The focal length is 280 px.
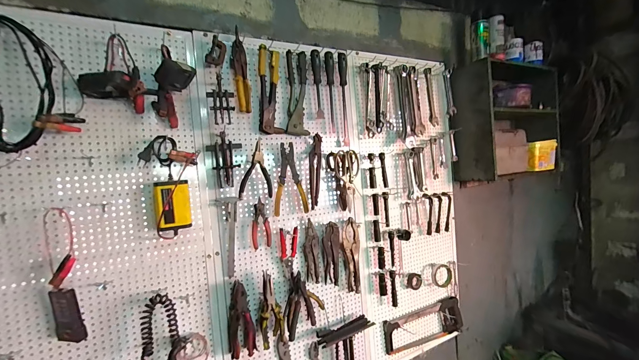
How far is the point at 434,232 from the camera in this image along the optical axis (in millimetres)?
1196

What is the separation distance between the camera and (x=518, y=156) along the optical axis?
1.263 meters

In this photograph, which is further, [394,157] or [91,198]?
[394,157]

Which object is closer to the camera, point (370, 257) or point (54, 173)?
point (54, 173)

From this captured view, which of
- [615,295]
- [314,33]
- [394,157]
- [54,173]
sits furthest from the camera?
[615,295]

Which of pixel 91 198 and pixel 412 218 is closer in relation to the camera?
pixel 91 198

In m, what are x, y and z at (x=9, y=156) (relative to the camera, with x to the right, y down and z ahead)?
(-0.710, -0.053, 0.652)

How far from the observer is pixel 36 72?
63.5 cm

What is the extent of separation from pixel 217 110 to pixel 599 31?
99.64 inches

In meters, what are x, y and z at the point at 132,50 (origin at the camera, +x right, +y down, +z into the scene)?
(-0.473, -0.329, 0.721)

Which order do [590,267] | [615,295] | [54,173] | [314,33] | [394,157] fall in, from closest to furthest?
[54,173] → [314,33] → [394,157] → [615,295] → [590,267]

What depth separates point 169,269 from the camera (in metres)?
0.779

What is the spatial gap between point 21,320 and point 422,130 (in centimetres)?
127.0

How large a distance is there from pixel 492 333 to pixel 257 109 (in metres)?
1.599

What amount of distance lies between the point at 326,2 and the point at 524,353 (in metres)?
1.860

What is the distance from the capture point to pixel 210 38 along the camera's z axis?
2.702 ft

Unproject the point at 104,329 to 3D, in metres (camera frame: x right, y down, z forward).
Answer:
(-0.539, 0.374, 0.713)

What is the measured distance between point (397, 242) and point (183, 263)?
29.33 inches

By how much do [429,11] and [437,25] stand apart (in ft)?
0.240

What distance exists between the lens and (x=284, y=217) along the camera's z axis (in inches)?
36.26

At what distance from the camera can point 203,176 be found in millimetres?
826

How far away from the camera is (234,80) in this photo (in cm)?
80.8

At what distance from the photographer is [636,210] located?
1.658m
